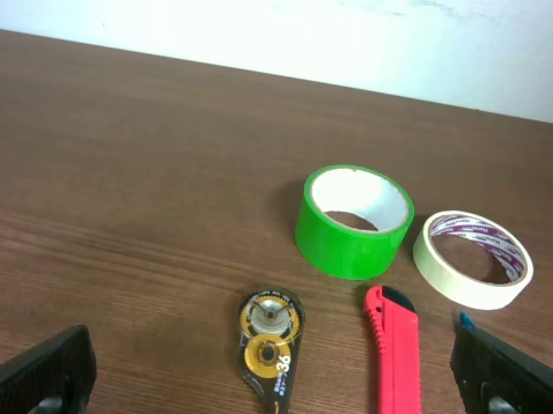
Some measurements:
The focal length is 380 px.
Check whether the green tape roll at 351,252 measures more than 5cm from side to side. Yes.
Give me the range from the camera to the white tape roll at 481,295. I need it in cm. 28.4cm, roughly.
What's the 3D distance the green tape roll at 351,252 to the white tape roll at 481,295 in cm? 10.6cm or so.
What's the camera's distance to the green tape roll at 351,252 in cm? About 28.1cm.
